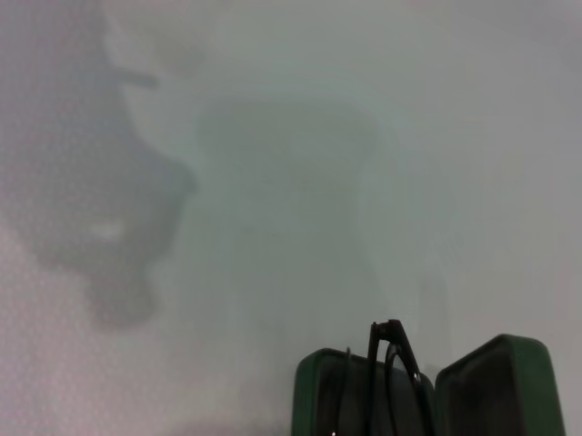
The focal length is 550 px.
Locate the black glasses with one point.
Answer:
(391, 357)

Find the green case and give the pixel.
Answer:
(505,386)

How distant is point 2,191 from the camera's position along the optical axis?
173 mm

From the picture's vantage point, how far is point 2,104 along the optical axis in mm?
183
